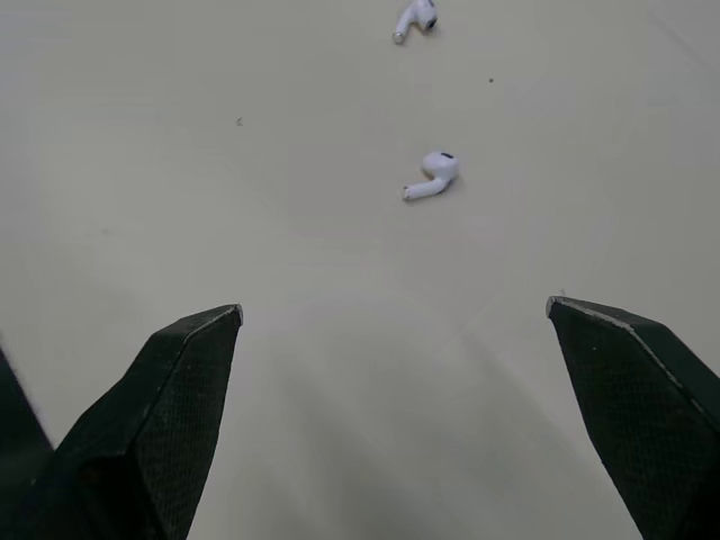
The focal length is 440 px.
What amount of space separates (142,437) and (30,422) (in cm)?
14.3

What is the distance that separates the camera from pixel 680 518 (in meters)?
0.06

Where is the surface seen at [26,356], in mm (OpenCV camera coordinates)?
(-129, 32, 167)

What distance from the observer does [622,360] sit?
0.07m

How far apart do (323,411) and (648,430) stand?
0.09 metres

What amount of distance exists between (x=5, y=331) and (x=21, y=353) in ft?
0.04

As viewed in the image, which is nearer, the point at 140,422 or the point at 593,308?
the point at 140,422

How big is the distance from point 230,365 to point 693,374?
86 millimetres

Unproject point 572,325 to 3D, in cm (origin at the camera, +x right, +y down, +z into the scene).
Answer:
(4.4, 1.1, 9.2)

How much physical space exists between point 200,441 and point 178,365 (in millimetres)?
17

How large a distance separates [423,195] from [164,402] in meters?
0.16

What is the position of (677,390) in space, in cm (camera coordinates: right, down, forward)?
(4.5, 1.7, 6.2)

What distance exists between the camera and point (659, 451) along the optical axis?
0.214 ft

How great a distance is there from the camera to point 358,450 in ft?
0.44

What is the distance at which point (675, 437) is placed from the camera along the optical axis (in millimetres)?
62

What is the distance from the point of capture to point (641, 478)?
0.227ft

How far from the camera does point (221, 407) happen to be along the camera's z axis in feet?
0.29

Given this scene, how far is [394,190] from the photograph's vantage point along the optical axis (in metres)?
0.20

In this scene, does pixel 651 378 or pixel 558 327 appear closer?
pixel 651 378

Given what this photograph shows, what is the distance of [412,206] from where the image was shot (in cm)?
20.2

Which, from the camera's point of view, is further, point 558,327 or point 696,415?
point 558,327
